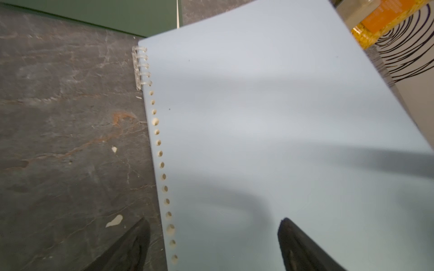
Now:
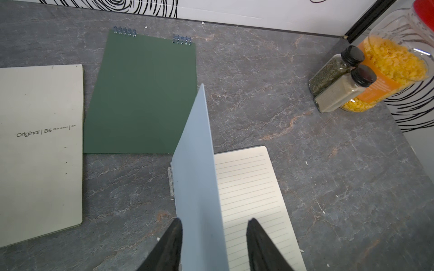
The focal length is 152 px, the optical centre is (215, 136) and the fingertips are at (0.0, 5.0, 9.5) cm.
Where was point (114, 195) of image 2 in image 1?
[26, 74]
